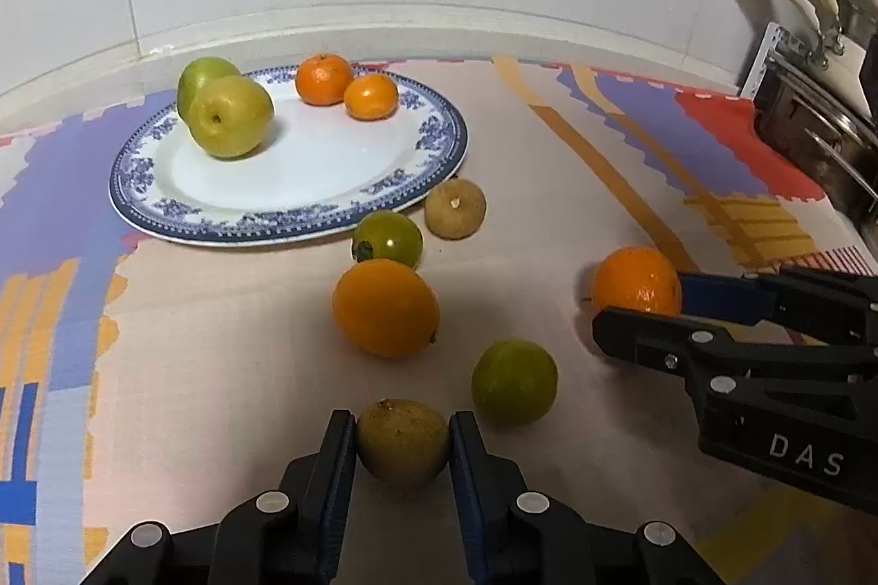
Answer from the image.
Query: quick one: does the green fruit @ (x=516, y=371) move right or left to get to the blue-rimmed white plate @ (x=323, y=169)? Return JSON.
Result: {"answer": "left"}
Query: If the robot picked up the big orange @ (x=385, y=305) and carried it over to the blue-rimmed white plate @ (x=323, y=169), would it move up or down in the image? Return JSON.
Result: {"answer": "up"}
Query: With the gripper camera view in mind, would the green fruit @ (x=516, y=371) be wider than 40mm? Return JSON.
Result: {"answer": false}
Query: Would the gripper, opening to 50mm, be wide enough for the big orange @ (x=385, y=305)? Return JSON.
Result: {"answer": true}
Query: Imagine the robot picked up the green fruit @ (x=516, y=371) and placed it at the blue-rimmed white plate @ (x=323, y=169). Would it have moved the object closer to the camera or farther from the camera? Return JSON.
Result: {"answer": "farther"}
